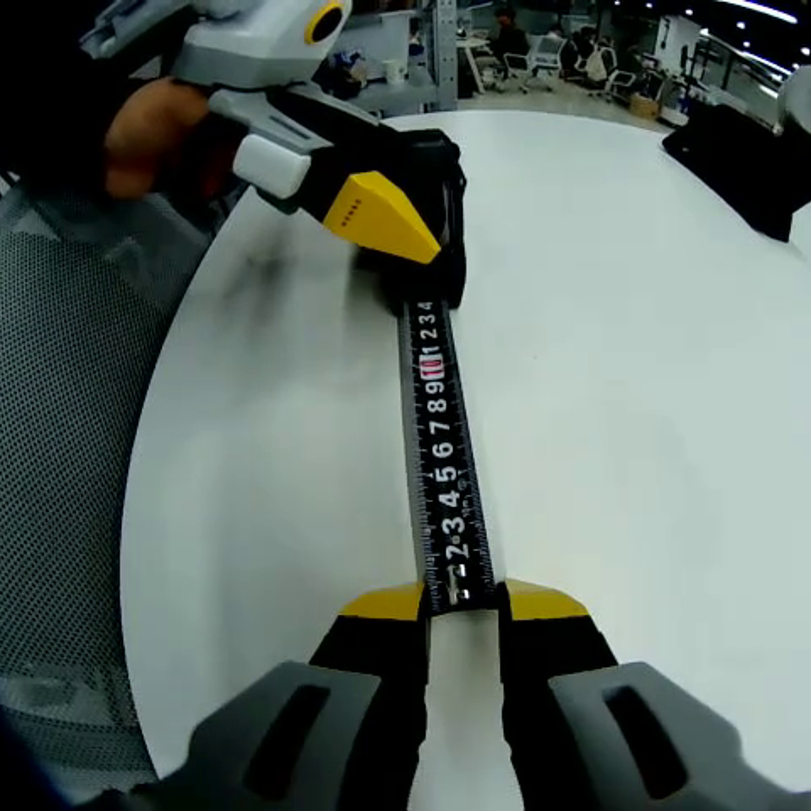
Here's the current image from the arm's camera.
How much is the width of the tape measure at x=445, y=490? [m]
0.024 meters or so.
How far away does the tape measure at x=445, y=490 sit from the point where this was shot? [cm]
Looks like 12.7 centimeters.
